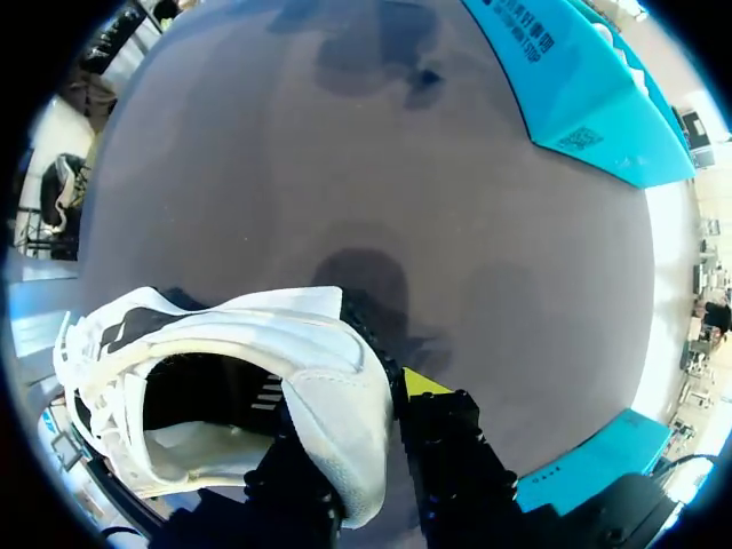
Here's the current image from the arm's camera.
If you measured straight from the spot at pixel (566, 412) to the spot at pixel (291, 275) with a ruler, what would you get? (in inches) 13.5
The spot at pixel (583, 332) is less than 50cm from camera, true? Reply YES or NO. YES.
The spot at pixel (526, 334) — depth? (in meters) 0.186
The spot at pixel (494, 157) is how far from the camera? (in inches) 6.9
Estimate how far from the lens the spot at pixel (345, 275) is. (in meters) 0.170
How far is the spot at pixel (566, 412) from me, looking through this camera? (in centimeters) 20.0
